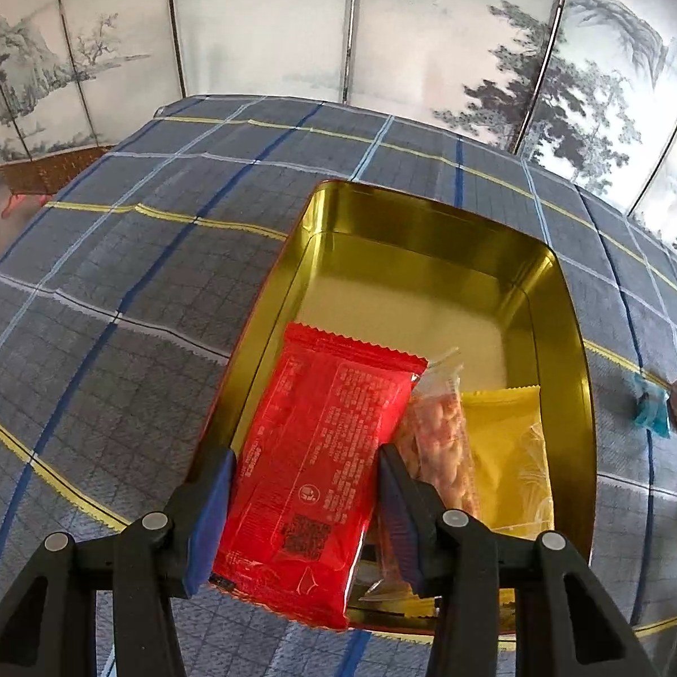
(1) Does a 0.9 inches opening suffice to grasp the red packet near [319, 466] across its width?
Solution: no
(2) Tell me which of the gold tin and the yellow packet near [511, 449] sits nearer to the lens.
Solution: the yellow packet
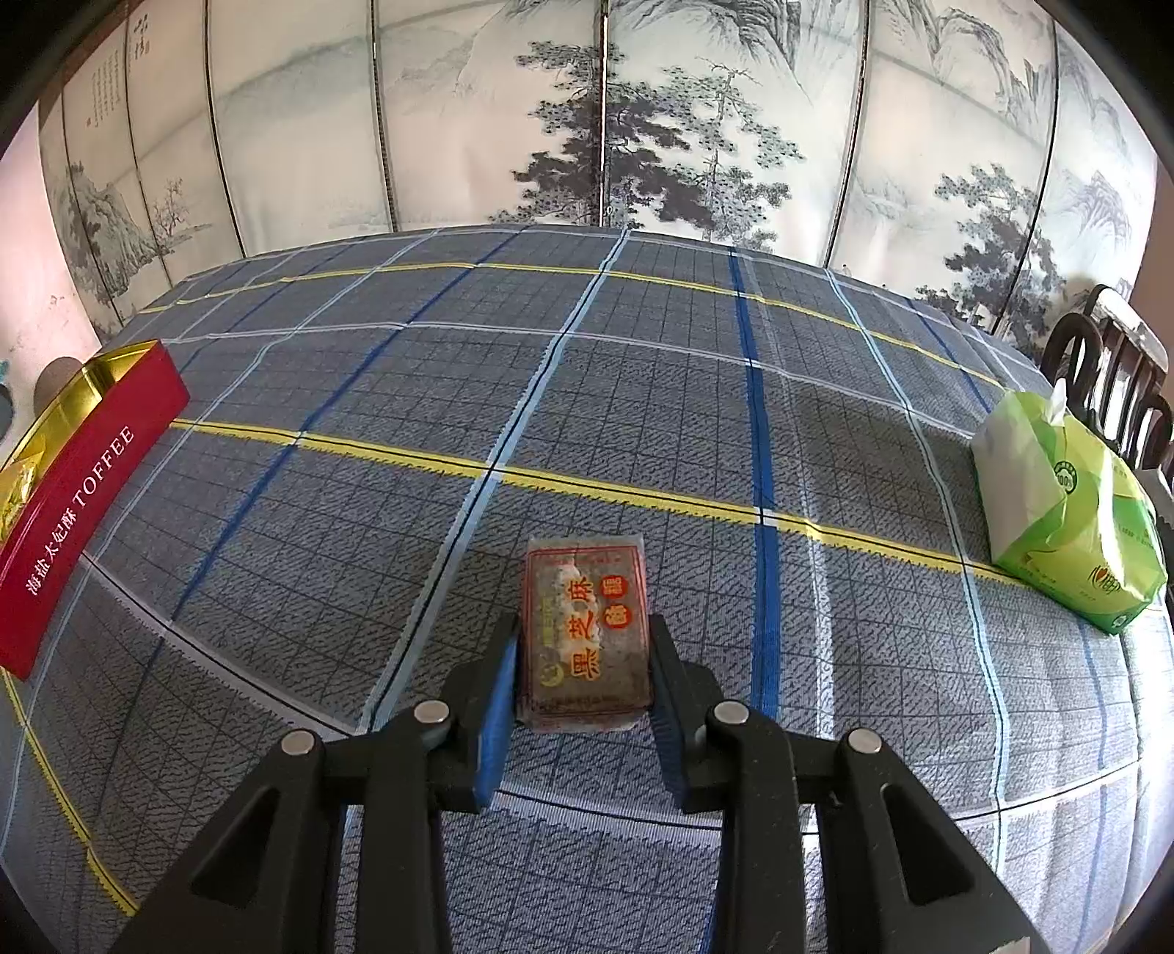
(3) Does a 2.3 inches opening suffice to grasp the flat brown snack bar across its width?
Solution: yes
